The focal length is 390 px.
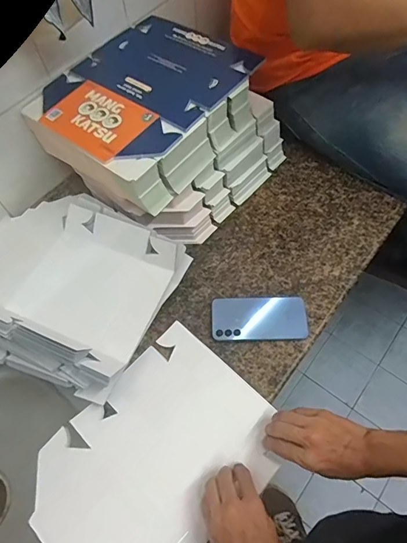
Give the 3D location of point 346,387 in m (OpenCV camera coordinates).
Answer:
(0.512, 0.415, 1.384)

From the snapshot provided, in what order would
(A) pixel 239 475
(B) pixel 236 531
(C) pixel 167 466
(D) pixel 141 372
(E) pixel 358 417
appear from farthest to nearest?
1. (E) pixel 358 417
2. (D) pixel 141 372
3. (C) pixel 167 466
4. (A) pixel 239 475
5. (B) pixel 236 531

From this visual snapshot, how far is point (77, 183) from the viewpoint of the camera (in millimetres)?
843

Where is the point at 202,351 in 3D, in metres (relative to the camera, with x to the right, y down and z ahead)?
(-0.002, 0.131, 0.636)

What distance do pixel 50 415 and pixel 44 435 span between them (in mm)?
36

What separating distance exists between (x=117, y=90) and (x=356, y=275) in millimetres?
530

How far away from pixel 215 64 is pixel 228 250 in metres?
0.331

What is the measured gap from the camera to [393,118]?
0.686 m

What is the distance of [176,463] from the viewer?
1.858 feet

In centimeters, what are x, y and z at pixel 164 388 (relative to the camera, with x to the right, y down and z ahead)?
(-6.3, 18.7, 62.2)

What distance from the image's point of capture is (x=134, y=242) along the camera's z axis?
0.673 meters

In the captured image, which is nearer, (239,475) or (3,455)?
(239,475)

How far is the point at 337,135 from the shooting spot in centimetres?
74.8

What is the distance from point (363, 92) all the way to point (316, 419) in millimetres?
550

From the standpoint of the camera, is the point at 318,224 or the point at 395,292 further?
the point at 395,292

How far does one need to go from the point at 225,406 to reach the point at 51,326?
11.94 inches

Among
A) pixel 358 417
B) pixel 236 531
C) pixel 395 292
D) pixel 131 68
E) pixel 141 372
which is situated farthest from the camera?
pixel 395 292

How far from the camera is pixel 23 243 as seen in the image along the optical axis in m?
0.724

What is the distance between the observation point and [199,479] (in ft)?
1.823

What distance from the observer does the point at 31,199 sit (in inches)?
31.49

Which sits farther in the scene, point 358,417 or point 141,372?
point 358,417

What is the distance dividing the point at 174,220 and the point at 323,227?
28.8 centimetres

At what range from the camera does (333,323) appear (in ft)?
4.932
